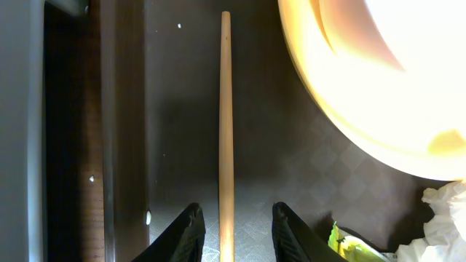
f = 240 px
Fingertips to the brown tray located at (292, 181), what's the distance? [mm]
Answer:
42 mm away.
